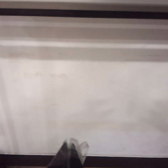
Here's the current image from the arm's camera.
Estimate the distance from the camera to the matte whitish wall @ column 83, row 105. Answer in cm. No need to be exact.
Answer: ~45 centimeters
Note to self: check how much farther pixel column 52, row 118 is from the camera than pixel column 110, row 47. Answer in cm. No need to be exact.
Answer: ~10 centimeters
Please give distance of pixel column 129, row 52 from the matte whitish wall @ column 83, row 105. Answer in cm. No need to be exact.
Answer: ~19 centimeters
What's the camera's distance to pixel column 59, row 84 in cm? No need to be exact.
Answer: ~42 centimeters
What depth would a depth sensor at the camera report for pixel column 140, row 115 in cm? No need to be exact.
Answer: ~46 centimeters
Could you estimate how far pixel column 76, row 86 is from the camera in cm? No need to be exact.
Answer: ~42 centimeters
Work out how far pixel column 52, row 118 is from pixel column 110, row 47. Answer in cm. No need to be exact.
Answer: ~26 centimeters
